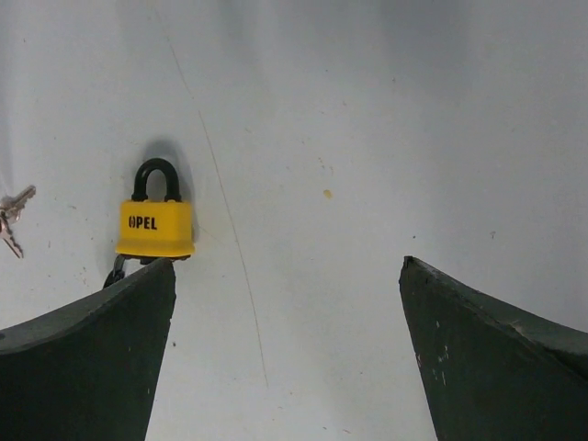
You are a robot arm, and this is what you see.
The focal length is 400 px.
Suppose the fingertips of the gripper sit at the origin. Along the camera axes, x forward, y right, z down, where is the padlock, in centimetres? 9.3, -8.2, -1.8
